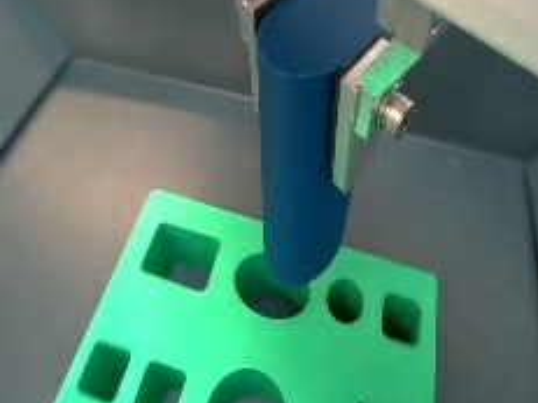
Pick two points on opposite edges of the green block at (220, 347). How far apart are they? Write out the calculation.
Actual span ~ 23.4 cm
Opposite edges: (82, 347), (434, 347)
Span in pixels = 434 - 82 = 352 px
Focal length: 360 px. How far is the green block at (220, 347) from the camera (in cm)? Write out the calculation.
Depth = focal length * actual span / span in pixels = 360 * 23.4 / 352 = 23.9 cm
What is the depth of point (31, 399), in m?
0.269
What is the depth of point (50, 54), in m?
0.427
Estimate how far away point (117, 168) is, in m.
0.369
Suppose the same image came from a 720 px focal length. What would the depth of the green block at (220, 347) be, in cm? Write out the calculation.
Depth = focal length * actual span / span in pixels = 720 * 23.4 / 352 = 47.9 cm
